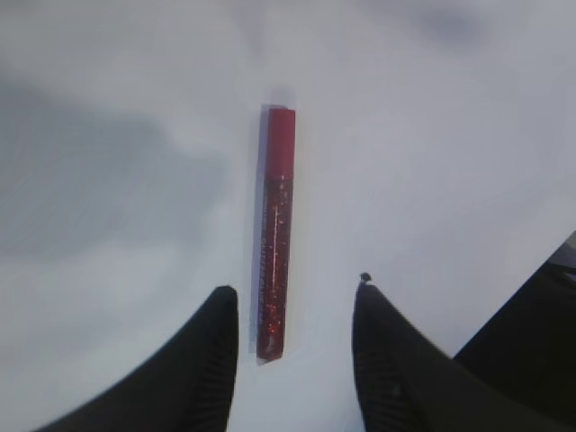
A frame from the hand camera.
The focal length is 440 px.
please estimate depth for the red glitter glue tube near (x=274, y=258)
(in cm) Answer in JSON.
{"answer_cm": 22}

Sideways distance, fingertips to the red glitter glue tube near (x=274, y=258) in cm? Answer in JSON. Positive means right.
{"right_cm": -1}

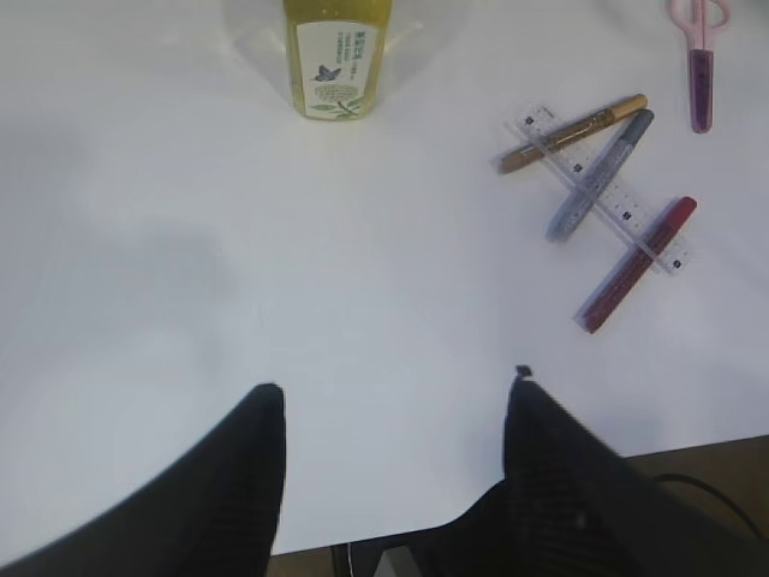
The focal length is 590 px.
please estimate depth for the bottle near (x=334, y=36)
(in cm) Answer in JSON.
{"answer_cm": 32}

Sideways distance, fingertips to the bottle near (x=334, y=36) in cm? Answer in JSON. Count right as positive.
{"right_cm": -3}

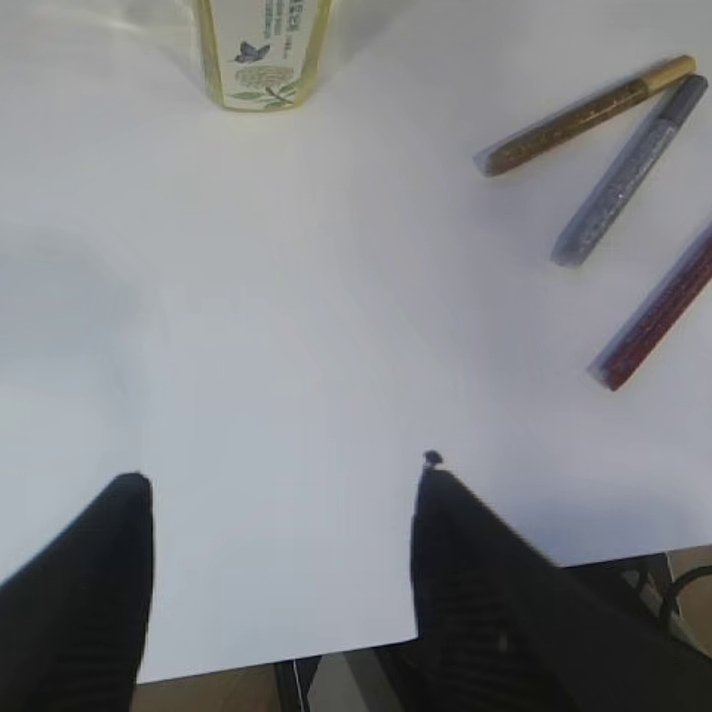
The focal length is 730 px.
please estimate depth for the bottle near (x=261, y=45)
(in cm) Answer in JSON.
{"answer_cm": 32}

